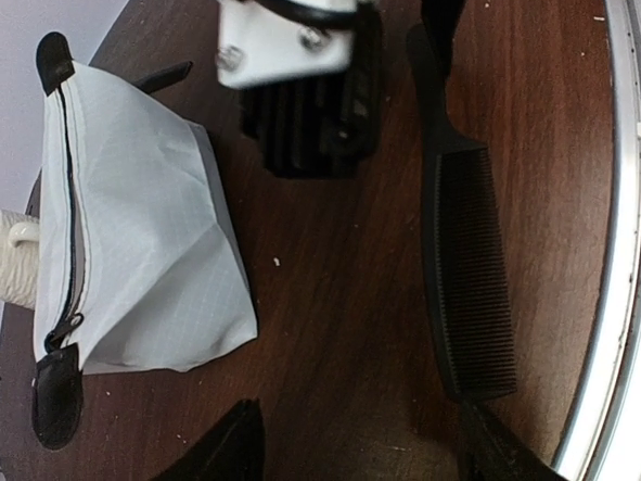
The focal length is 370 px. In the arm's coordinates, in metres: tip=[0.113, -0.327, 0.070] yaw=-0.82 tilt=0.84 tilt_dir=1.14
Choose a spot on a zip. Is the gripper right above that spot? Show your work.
Zip: at (71, 318)
Going straight down, the gripper lands at: (413, 397)
Error right in the image ≈ -0.112 m
Error up in the image ≈ 0.022 m
Image right, in the arm's axes = (cos(yaw), sin(yaw)) = (cos(-0.82), sin(-0.82)) = (0.682, -0.731)
Image up, in the arm's axes = (-sin(yaw), cos(yaw)) = (0.731, 0.682)
Move = error right × image right + error up × image up = -0.112 × (0.682, -0.731) + 0.022 × (0.731, 0.682) = (-0.060, 0.097) m
Target = tip + move = (0.113, -0.327) + (-0.060, 0.097) = (0.053, -0.230) m
Distance to move = √((-0.060)² + 0.097²) = 0.114 m
Lined up (within 0.02 m)? 0.114 ≥ 0.02, so no
